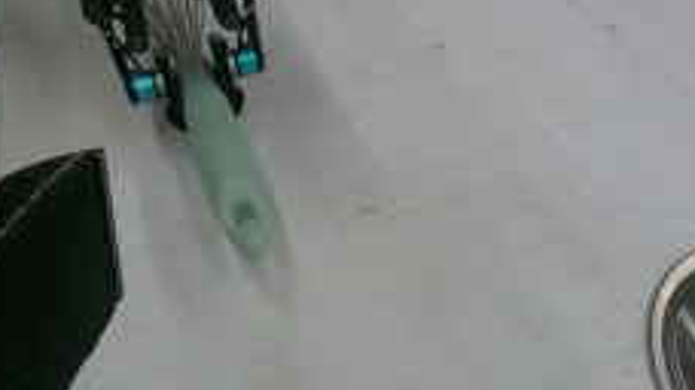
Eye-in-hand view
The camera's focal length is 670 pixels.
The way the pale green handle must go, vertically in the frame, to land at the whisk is up.
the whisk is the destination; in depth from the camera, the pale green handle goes farther
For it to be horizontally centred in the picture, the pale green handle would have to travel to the right.
